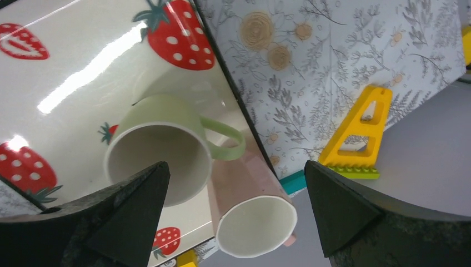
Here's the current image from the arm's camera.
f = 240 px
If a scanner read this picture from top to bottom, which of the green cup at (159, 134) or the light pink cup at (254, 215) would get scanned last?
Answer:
the light pink cup
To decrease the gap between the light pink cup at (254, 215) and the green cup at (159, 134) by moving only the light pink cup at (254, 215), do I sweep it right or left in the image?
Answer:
left
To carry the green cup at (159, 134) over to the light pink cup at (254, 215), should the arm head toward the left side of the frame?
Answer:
no
